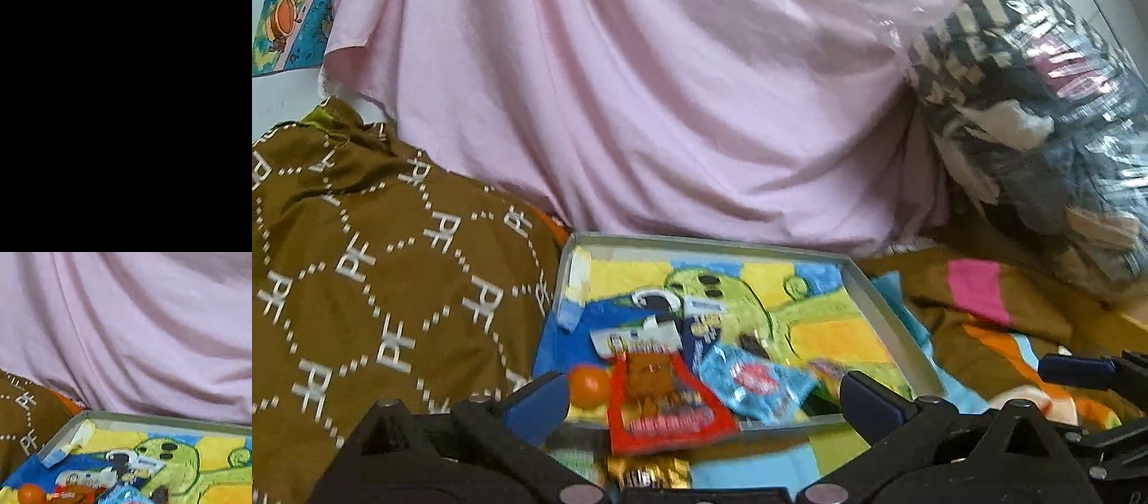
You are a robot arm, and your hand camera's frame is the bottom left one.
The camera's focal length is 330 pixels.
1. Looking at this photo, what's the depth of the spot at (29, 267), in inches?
23.4 inches
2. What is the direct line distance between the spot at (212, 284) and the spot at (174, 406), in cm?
22.7 centimetres
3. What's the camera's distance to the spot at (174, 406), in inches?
20.9 inches
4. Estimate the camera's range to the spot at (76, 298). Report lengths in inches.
23.4 inches
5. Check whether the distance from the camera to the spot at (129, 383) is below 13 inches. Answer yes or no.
no
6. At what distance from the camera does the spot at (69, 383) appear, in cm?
58.7 centimetres
